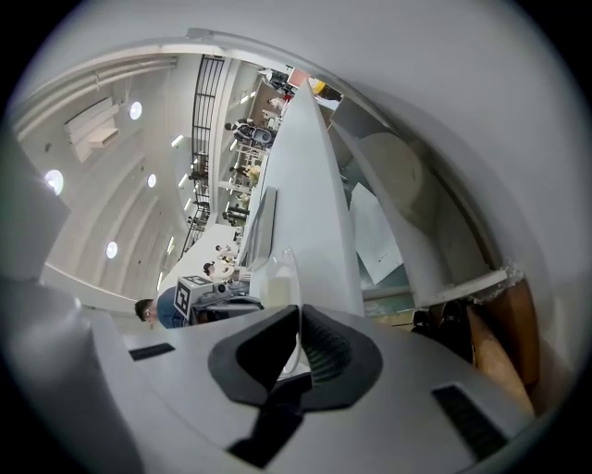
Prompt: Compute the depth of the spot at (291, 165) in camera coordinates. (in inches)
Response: 11.6 in

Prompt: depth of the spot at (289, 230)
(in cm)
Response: 23.2 cm

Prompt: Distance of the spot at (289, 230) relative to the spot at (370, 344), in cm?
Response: 19.7 cm

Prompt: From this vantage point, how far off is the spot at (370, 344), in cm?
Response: 5.1 cm

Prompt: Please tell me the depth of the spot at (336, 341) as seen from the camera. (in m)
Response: 0.063 m

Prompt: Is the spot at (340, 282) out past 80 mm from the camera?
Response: yep

